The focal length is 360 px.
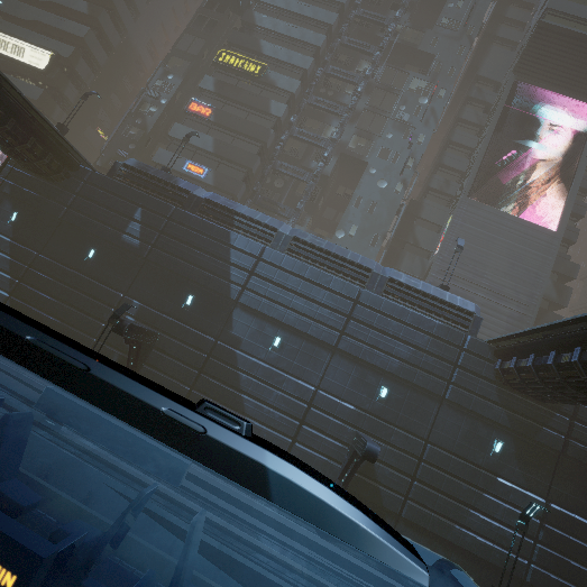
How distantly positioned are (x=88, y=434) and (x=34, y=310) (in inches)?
801

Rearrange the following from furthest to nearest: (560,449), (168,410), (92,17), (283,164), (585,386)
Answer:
(92,17), (283,164), (560,449), (585,386), (168,410)

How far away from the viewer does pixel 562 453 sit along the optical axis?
17463 mm

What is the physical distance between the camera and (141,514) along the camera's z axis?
36.9ft

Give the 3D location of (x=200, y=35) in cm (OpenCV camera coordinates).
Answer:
(-1000, -2766, 3902)

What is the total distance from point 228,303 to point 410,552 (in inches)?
715

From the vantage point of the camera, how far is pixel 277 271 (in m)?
20.2

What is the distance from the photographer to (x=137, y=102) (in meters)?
36.5

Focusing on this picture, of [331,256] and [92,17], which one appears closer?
[331,256]

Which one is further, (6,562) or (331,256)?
(331,256)

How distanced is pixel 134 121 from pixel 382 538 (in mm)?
42432

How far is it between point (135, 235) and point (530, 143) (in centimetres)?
5656

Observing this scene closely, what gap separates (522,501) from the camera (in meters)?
16.9

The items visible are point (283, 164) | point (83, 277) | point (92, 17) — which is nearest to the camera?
point (83, 277)

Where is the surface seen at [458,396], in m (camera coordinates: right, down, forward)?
(8.38, 5.26, 18.17)

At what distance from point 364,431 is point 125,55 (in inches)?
2085

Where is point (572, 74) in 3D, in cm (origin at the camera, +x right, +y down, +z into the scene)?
(2679, -2096, 3486)

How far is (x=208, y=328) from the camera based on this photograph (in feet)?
64.8

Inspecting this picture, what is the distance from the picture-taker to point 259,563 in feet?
38.3

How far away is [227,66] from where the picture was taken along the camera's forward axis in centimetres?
3571

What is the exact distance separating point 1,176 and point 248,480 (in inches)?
1117

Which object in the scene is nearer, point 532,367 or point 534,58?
point 532,367

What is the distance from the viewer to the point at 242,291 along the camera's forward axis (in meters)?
20.5
